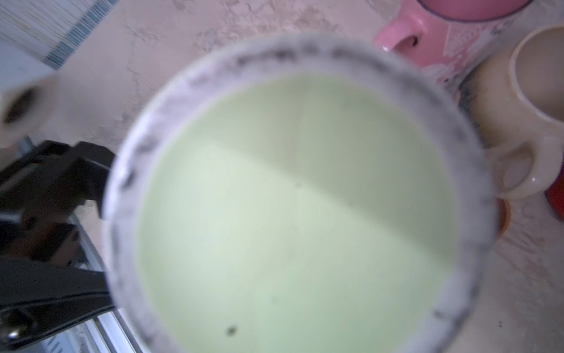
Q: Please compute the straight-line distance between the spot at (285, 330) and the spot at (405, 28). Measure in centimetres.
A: approx 20.4 cm
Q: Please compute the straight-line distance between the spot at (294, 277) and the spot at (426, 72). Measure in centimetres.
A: approx 21.1 cm
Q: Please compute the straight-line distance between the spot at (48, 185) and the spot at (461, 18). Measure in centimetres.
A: approx 29.9 cm
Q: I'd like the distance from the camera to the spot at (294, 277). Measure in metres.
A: It's roughly 0.097 m from the lens.
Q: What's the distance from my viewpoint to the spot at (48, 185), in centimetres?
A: 12.3 cm.
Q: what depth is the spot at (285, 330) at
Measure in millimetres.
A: Estimated at 62 mm.
